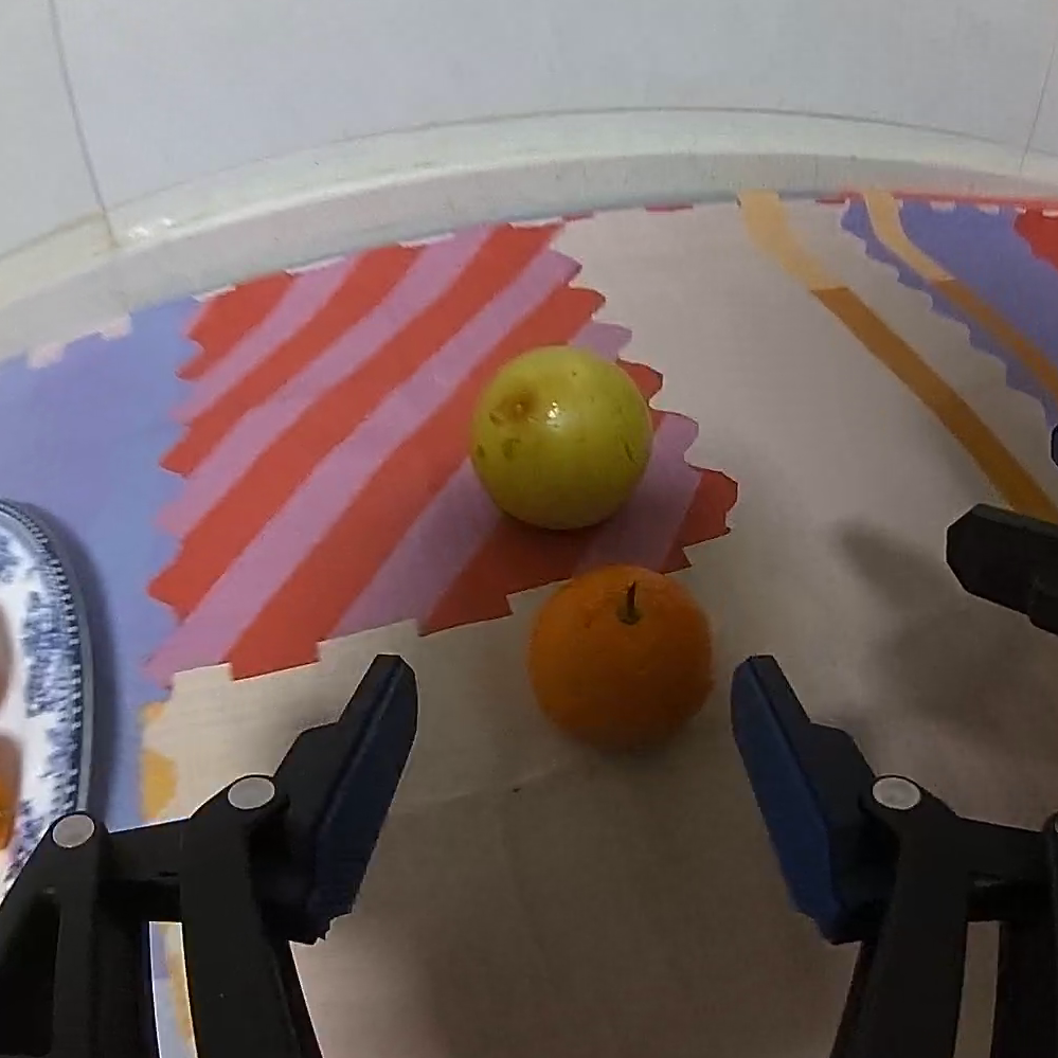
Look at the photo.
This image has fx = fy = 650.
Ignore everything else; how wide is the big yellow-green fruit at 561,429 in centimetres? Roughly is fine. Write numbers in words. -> Five centimetres
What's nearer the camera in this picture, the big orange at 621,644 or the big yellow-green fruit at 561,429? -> The big orange
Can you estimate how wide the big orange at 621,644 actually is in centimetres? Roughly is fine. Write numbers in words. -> Four centimetres
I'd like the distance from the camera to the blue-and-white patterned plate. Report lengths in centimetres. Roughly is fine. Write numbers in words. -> Thirteen centimetres
